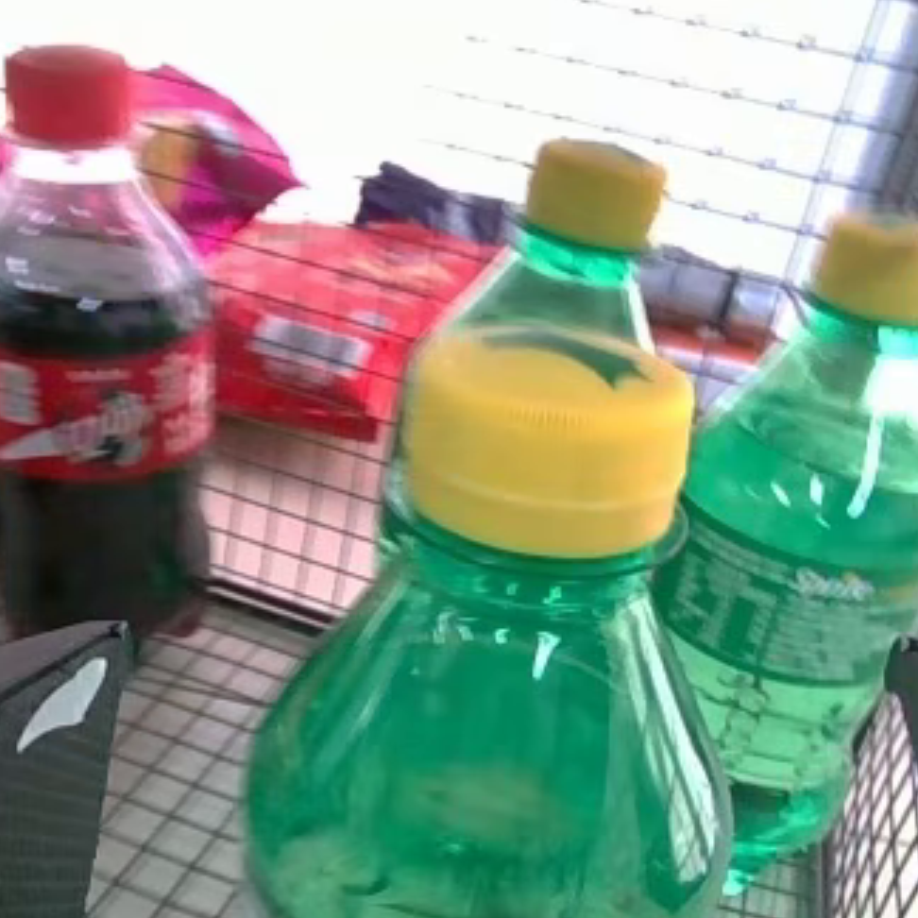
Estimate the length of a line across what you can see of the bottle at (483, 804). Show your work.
True size ≈ 5.6 cm
Opposite edges: (247, 800), (726, 809)
Apparent size = √((726 - 247)² + (809 - 800)²) = 479 px
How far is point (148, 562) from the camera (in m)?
0.298
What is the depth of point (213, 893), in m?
0.260
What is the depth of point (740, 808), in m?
0.266
